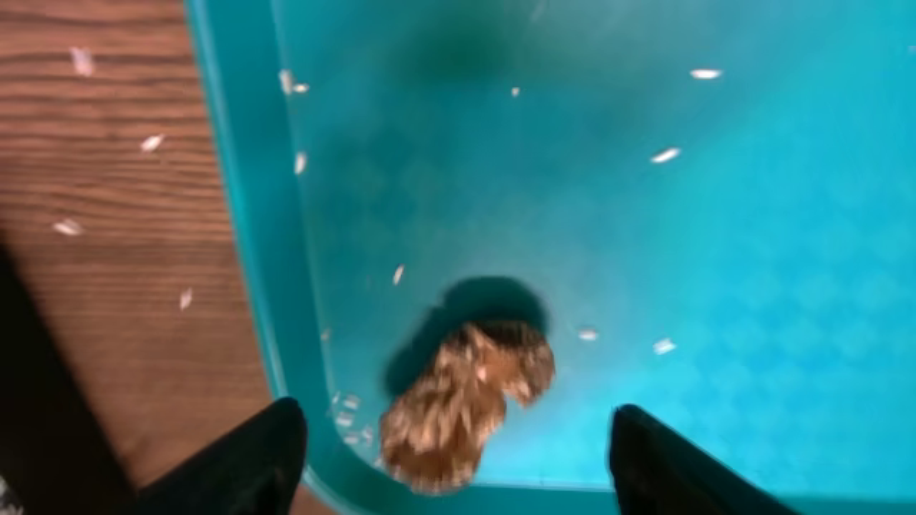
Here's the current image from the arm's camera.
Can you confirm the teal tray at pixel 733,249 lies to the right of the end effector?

Yes

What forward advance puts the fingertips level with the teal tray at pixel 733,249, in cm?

5.8 cm

